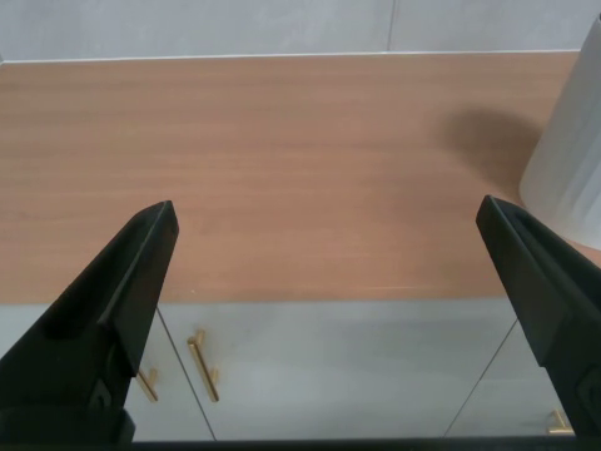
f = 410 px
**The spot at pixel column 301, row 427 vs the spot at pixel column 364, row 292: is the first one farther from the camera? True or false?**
True

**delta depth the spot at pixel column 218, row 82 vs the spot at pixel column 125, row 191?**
Approximately 8.3 in

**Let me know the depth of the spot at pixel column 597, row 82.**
Approximately 13.3 in

